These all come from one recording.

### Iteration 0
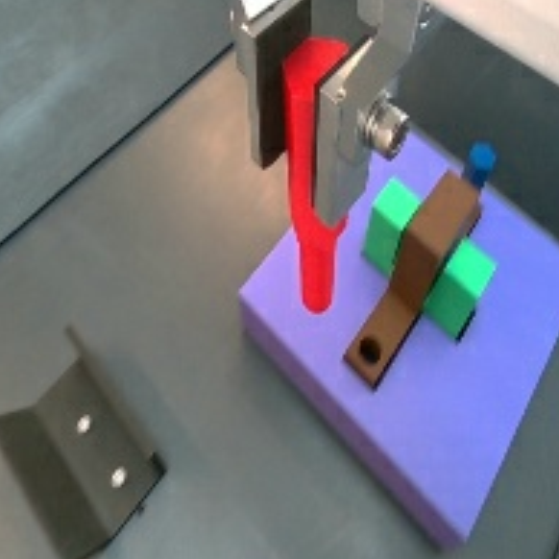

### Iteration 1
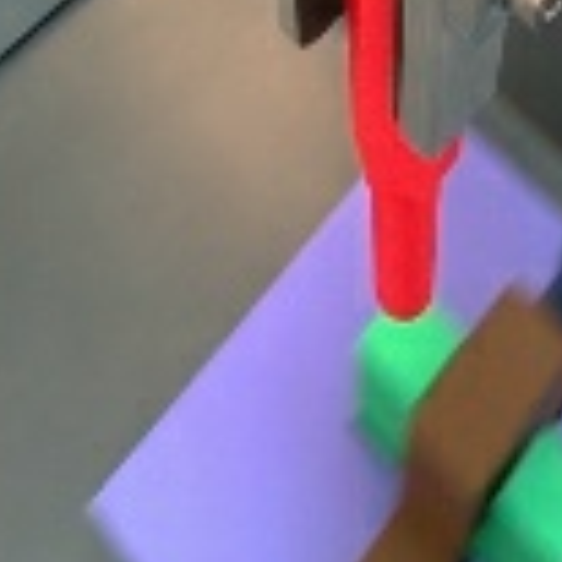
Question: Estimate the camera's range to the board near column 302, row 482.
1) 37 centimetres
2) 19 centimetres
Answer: 1

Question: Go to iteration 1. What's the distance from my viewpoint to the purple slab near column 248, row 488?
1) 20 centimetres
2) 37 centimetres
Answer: 2

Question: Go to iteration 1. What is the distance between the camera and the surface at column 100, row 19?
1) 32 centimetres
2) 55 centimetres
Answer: 2

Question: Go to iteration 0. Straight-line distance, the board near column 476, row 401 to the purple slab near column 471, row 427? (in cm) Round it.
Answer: 2 centimetres

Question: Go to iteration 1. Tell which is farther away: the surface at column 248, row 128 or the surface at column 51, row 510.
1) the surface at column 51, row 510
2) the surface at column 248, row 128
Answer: 2

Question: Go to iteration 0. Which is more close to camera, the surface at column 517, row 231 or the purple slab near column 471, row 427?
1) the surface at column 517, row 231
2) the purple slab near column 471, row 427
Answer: 2

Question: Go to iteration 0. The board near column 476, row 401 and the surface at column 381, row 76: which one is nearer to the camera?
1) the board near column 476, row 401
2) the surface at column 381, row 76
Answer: 2

